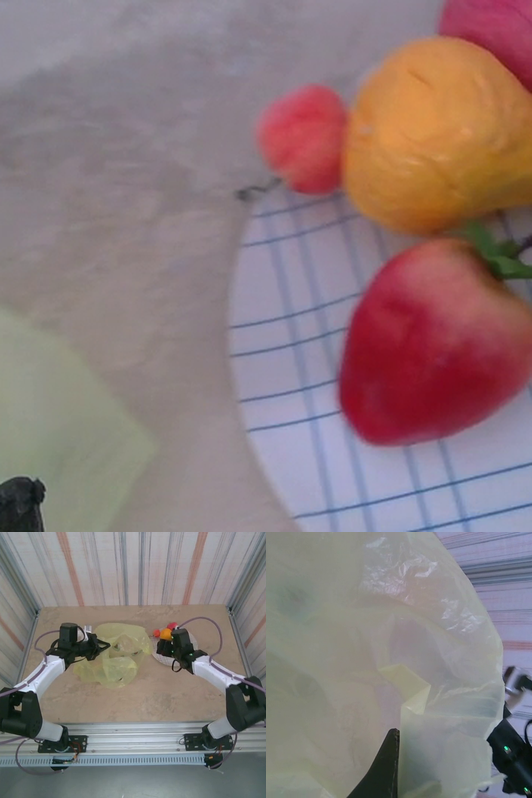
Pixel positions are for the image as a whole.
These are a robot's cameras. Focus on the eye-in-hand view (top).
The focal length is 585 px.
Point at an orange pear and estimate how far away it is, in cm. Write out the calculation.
Pixel: (454, 135)
Endpoints: (407, 233), (511, 74)
Size in pixels = sqrt((511 - 407)^2 + (233 - 74)^2) = 190 px
Real size: about 6.0 cm
Distance from the camera = focal length * real size / size in pixels = 585 * 6.0 / 190 = 18.5 cm
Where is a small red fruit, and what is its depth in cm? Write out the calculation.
Pixel: (302, 135)
Endpoints: (294, 189), (307, 86)
Size in pixels = sqrt((307 - 294)^2 + (189 - 86)^2) = 104 px
Real size: about 4.0 cm
Distance from the camera = focal length * real size / size in pixels = 585 * 4.0 / 104 = 22.5 cm
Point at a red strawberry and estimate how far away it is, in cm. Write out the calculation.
Pixel: (439, 343)
Endpoints: (406, 251), (488, 416)
Size in pixels = sqrt((488 - 406)^2 + (416 - 251)^2) = 184 px
Real size: about 5.6 cm
Distance from the camera = focal length * real size / size in pixels = 585 * 5.6 / 184 = 17.8 cm
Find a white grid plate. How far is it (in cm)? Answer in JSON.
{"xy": [491, 528], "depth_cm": 19.3}
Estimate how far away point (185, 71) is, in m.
0.323
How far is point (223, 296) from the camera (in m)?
0.266
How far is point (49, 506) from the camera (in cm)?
26.1
